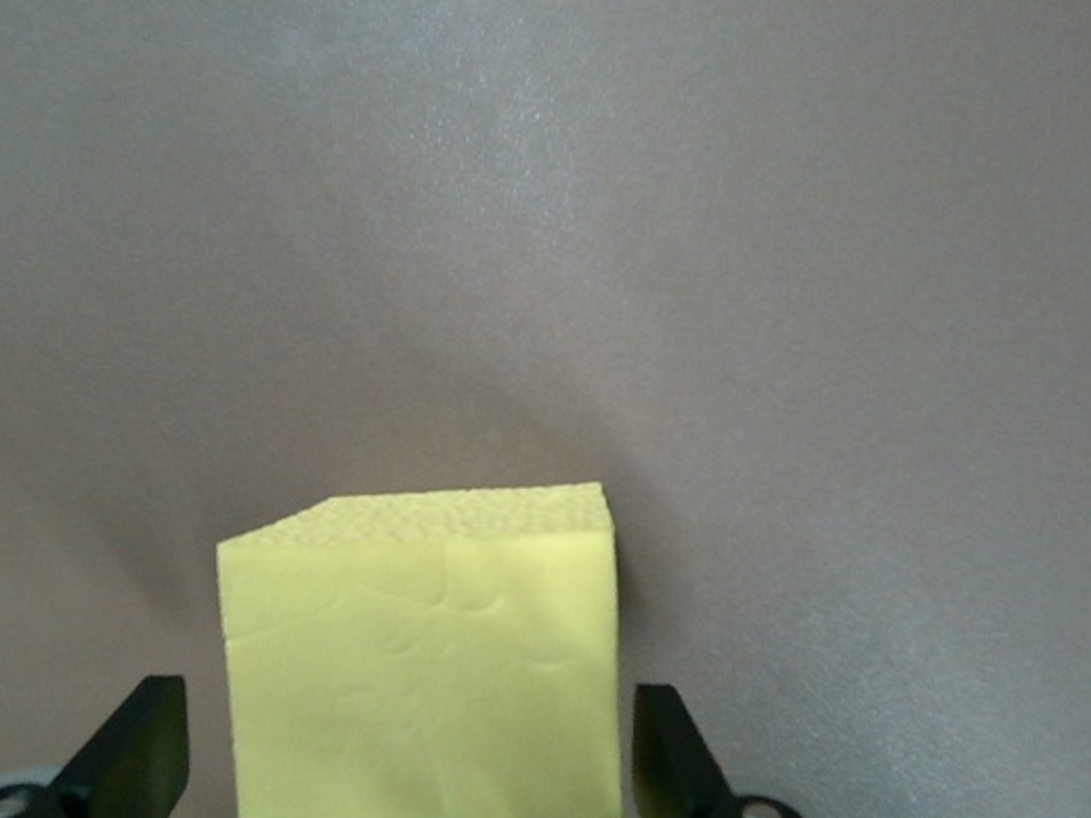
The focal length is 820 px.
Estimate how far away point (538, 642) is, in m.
0.118
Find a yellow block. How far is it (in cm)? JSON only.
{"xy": [424, 638], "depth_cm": 12.0}
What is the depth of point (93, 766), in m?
0.119
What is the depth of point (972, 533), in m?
0.165
